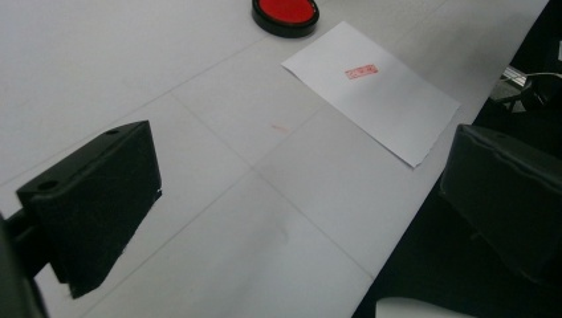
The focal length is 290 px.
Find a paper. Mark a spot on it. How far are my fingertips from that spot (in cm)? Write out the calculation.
Where the fingertips would meet: at (293, 146), depth ~ 10.8 cm
Paper: at (381, 100), depth ~ 26.2 cm
Forward = object depth - fingertip depth = 26.2 - 10.8 = 15.4 cm
Right of the fingertips ~ 8.6 cm
Down from the fingertips ~ -4.9 cm
Straight-line distance = sqrt(forward**2 + right**2 + down**2) = sqrt(15.4**2 + 8.6**2 + (-4.9)**2) = 18.3 cm
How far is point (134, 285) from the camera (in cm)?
15.4
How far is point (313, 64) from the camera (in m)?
0.269
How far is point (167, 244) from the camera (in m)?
0.168
